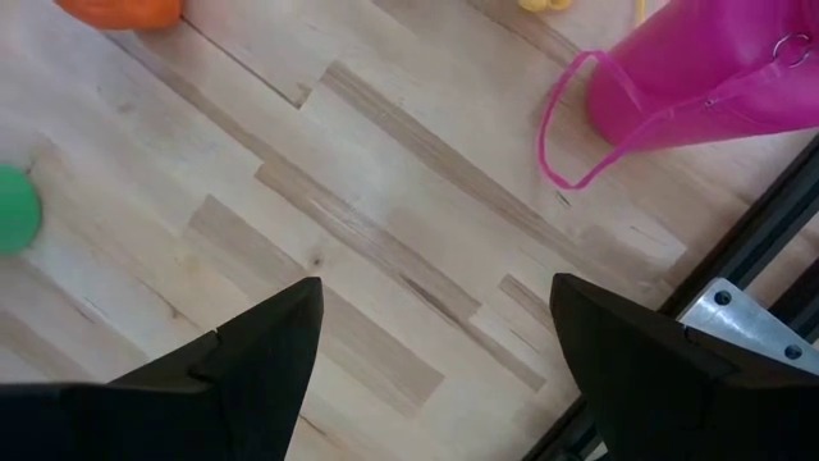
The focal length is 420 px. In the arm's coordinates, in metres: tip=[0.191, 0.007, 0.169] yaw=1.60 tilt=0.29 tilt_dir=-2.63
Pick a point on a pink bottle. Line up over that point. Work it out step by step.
Pink bottle: pixel (707, 78)
Spot straight below the gripper: (460, 228)
Gap right in the picture ≈ 0.091 m
Gap up in the picture ≈ 0.068 m
Picture right, in the arm's axes = (cos(yaw), sin(yaw)) = (cos(1.60), sin(1.60)) = (-0.029, 1.000)
Picture up, in the arm's axes = (-sin(yaw), cos(yaw)) = (-1.000, -0.029)
Move = gap right × picture right + gap up × picture up = 0.091 × (-0.029, 1.000) + 0.068 × (-1.000, -0.029) = (-0.071, 0.089) m
New position = tip + move = (0.191, 0.007) + (-0.071, 0.089) = (0.120, 0.096) m
Distance to move = √((-0.071)² + 0.089²) = 0.114 m
Lined up before the move (within 0.02 m)? 0.114 ≥ 0.02, so no
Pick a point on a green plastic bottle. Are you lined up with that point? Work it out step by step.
Green plastic bottle: pixel (21, 211)
Spot straight below the gripper: (460, 228)
Gap right in the picture ≈ -0.312 m
Gap up in the picture ≈ 0.012 m
Picture right, in the arm's axes = (cos(yaw), sin(yaw)) = (cos(1.60), sin(1.60)) = (-0.029, 1.000)
Picture up, in the arm's axes = (-sin(yaw), cos(yaw)) = (-1.000, -0.029)
Move = gap right × picture right + gap up × picture up = -0.312 × (-0.029, 1.000) + 0.012 × (-1.000, -0.029) = (-0.003, -0.312) m
New position = tip + move = (0.191, 0.007) + (-0.003, -0.312) = (0.188, -0.305) m
Distance to move = √((-0.003)² + (-0.312)²) = 0.312 m
Lined up (within 0.02 m)? 0.312 ≥ 0.02, so no
